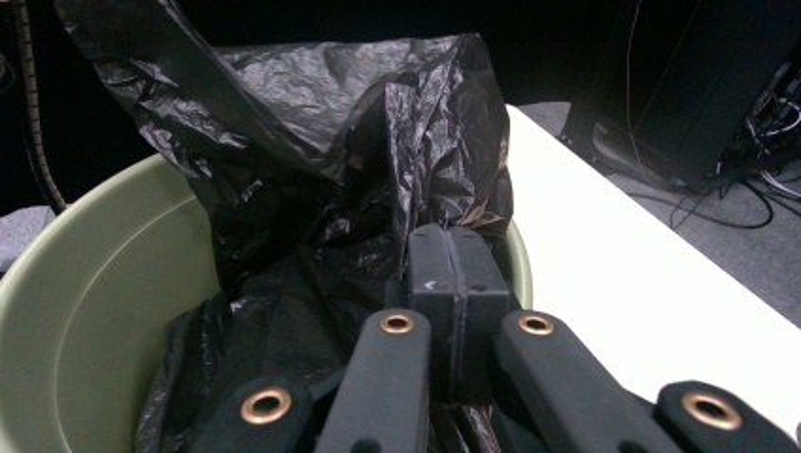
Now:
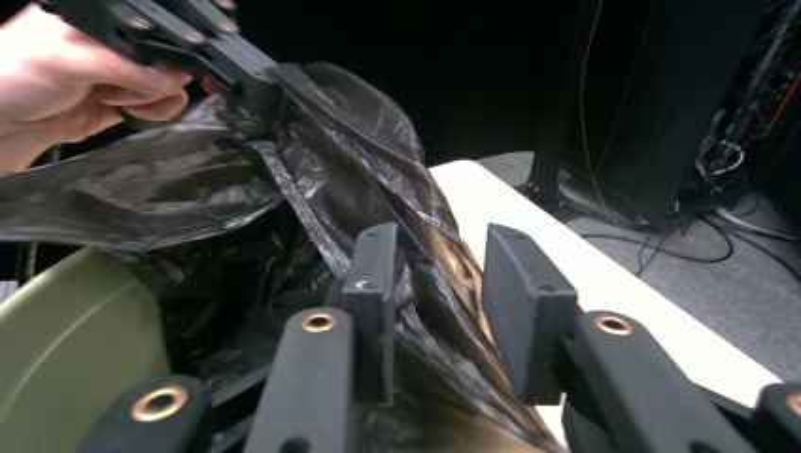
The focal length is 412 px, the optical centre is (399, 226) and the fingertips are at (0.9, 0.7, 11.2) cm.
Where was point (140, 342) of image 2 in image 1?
[192, 257]
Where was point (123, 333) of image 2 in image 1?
[176, 246]
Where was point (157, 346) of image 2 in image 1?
[208, 263]
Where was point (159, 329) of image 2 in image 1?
[210, 248]
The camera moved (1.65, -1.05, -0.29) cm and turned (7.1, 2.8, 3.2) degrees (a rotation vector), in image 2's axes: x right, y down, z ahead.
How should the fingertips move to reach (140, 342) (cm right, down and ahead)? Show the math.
Match in image 1: (192, 257)
Lens distortion: small
With the camera's turn undone = (192, 257) rotated by (-7.1, -2.8, -3.2) degrees = (165, 323)
Parallax in x = 165 - 140 = 25 px
Pixels from centre = 165 - 399 = -234 px
Depth = (focal length * move right - pixels from centre * move ahead) / parallax = (412 * 1.65 - (-234) * (-0.29)) / 25 = (679.8 - 67.86) / 25 = 611.94 / 25 = 24.5 cm
Right of the camera ~ -15.6 cm
Down from the camera ~ 7.0 cm
From the fingertips = (right, down, depth) - fingertips = (-15.6, 7.0, 24.5) - (0.9, 0.7, 11.2) = (-16.5, 6.3, 13.3) cm
Between the fingers? no
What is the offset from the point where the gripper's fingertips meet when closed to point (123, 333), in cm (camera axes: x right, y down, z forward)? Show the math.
Match in image 1: (176, 246)
Lens distortion: small
With the camera's turn undone = (176, 246) rotated by (-7.1, -2.8, -3.2) degrees = (148, 313)
Parallax in x = 148 - 123 = 25 px
Pixels from centre = 148 - 399 = -251 px
Depth = (focal length * move right - pixels from centre * move ahead) / parallax = (412 * 1.65 - (-251) * (-0.29)) / 25 = (679.8 - 72.79) / 25 = 607.01 / 25 = 24.3 cm
Right of the camera ~ -16.5 cm
Down from the camera ~ 6.4 cm
From the fingertips = (right, down, depth) - fingertips = (-16.5, 6.4, 24.3) - (0.9, 0.7, 11.2) = (-17.4, 5.7, 13.1) cm
Between the fingers? no
